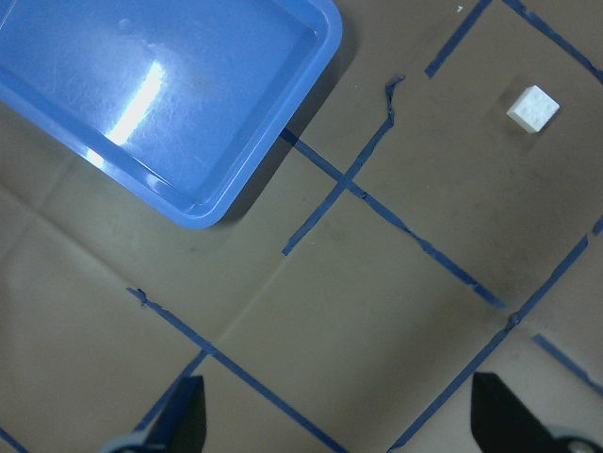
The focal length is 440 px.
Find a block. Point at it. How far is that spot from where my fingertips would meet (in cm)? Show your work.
Where the fingertips would meet: at (336, 387), depth: about 16.0 cm
Block: at (532, 110), depth: about 42.3 cm
Ahead = object depth - fingertip depth = 42.3 - 16.0 = 26.3 cm
Right of the fingertips: about 20.9 cm
Down from the fingertips: about -16.9 cm
Total distance = sqrt(ahead^2 + right^2 + down^2) = sqrt(26.3^2 + 20.9^2 + (-16.9)^2) = 37.6 cm
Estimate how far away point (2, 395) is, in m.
0.512
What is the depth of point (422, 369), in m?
0.482
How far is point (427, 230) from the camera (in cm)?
46.3
